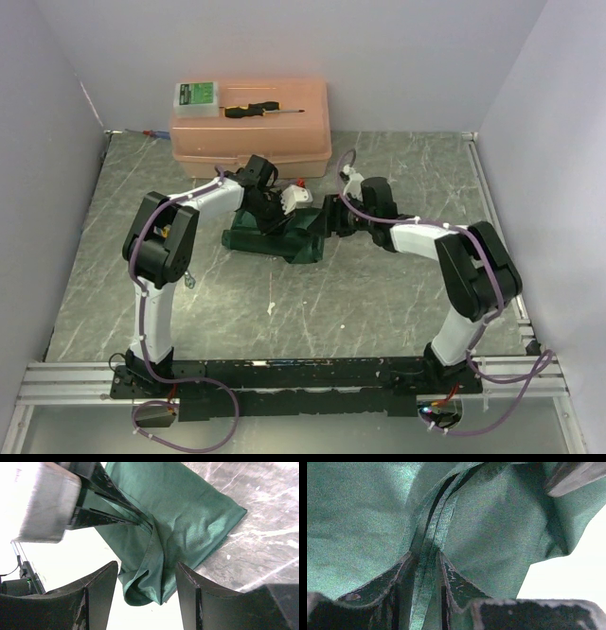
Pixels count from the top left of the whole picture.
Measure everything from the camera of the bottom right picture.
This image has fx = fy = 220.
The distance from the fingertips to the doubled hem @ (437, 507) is 0.033 m.
